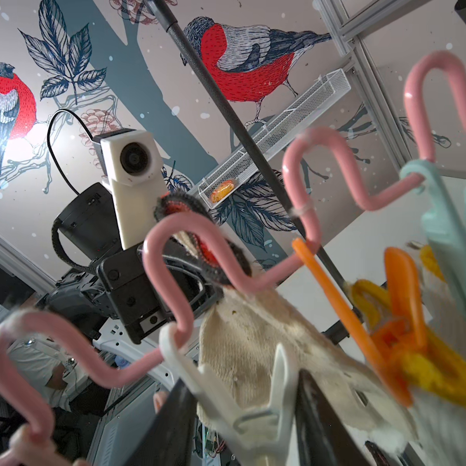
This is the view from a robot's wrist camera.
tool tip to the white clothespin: 0.015 metres
